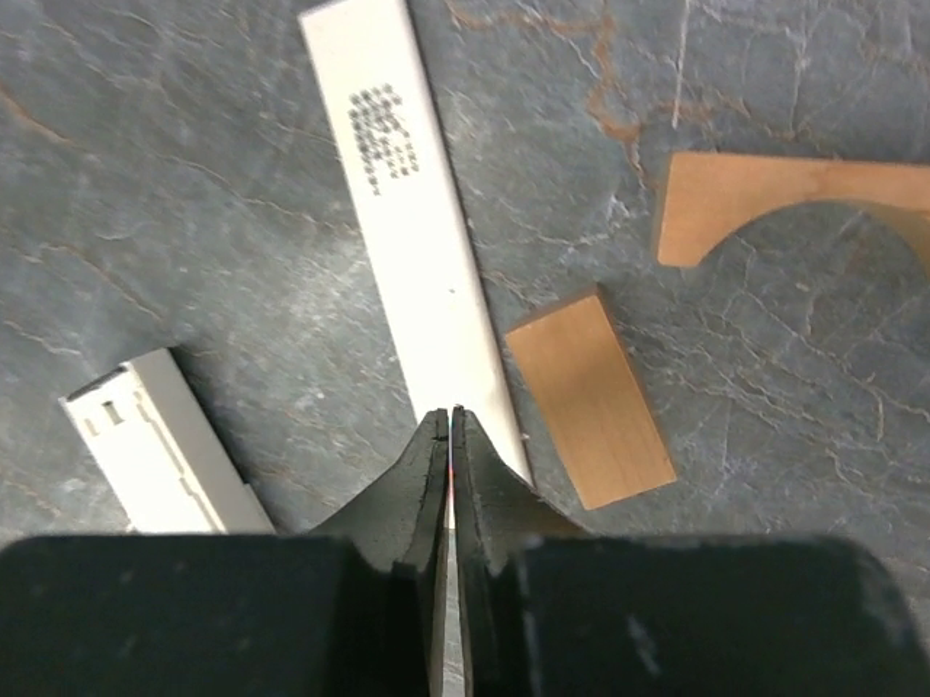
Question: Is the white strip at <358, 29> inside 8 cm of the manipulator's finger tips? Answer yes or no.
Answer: no

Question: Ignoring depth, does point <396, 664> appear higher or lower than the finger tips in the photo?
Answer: lower

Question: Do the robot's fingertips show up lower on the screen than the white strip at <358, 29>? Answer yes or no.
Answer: yes

